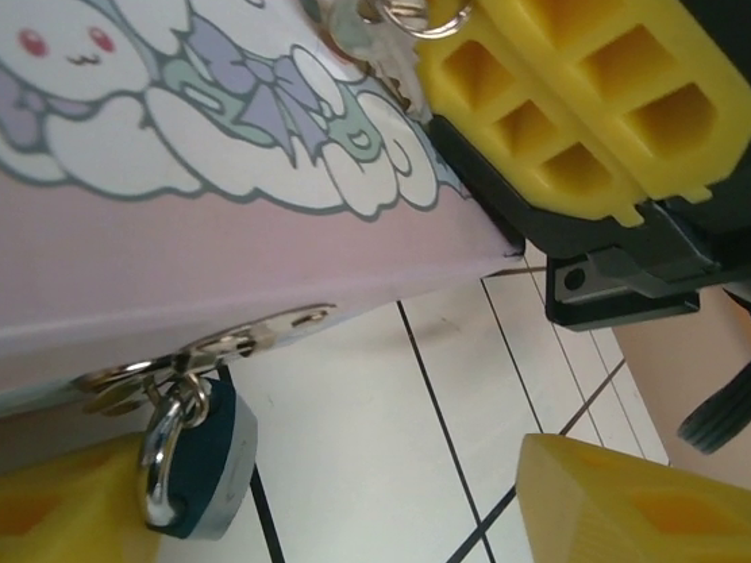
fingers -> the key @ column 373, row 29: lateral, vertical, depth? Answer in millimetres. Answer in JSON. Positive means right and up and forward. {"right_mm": 4, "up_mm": 68, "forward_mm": 20}
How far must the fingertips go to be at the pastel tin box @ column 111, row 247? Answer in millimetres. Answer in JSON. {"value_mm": 68}
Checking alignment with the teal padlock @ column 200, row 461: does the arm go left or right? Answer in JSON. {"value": "left"}
